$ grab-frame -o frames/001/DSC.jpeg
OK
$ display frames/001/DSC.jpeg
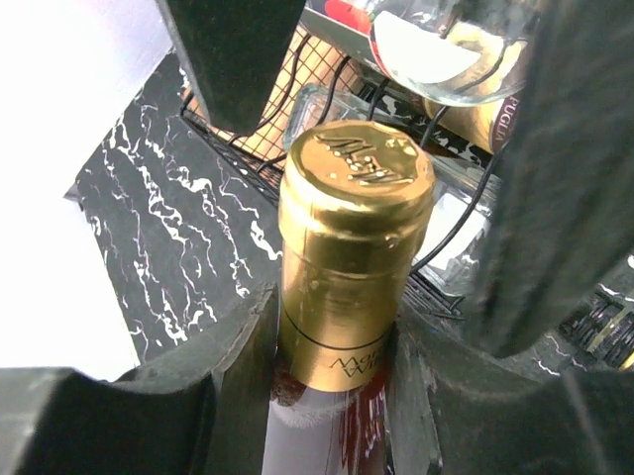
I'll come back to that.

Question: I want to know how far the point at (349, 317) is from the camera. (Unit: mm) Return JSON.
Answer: {"value_mm": 90}

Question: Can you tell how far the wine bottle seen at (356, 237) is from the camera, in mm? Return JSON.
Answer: {"value_mm": 72}

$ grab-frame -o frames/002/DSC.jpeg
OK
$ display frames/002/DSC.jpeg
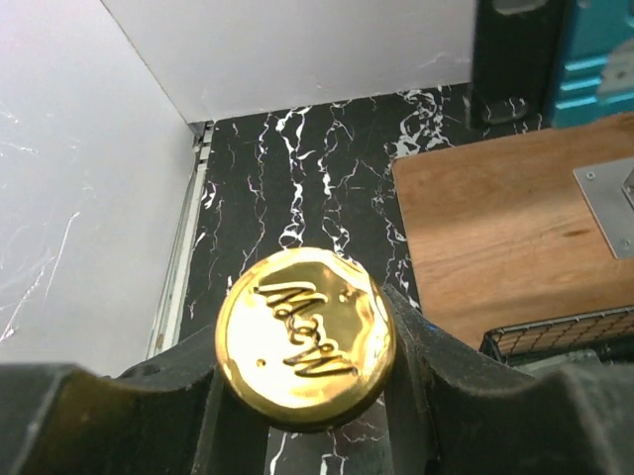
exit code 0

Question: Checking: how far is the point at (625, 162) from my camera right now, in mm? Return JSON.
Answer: {"value_mm": 392}

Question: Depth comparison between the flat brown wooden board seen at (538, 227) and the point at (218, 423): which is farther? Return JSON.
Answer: {"value": "flat brown wooden board seen at (538, 227)"}

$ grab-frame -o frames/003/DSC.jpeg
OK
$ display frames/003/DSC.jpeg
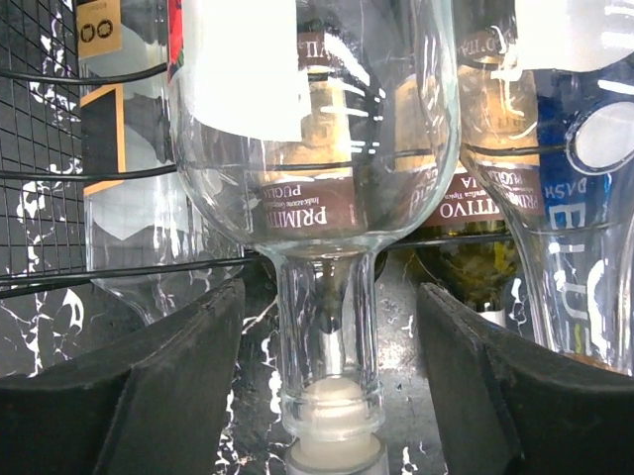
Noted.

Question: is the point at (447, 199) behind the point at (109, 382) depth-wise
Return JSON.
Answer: {"value": true}

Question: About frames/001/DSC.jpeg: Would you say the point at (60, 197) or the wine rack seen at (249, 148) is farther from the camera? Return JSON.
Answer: {"value": "point at (60, 197)"}

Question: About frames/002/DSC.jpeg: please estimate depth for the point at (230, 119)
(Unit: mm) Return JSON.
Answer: {"value_mm": 569}

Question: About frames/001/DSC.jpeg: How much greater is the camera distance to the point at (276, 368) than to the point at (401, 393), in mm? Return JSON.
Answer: {"value_mm": 24}

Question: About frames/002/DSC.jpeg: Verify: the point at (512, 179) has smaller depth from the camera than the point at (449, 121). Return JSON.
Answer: {"value": true}

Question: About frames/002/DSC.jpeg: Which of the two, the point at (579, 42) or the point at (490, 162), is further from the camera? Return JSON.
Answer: {"value": "point at (490, 162)"}

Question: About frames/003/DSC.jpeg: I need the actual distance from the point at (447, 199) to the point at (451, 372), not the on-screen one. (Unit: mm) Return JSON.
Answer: {"value_mm": 138}

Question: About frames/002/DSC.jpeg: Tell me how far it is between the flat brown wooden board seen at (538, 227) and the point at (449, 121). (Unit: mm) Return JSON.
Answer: {"value_mm": 168}

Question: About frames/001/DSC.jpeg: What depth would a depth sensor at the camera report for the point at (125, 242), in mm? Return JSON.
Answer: {"value_mm": 551}

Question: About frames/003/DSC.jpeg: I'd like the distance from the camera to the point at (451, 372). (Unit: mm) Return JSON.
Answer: {"value_mm": 107}

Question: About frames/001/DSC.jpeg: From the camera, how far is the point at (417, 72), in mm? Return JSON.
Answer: {"value_mm": 180}

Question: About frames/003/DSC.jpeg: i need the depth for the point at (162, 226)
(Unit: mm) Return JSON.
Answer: {"value_mm": 214}

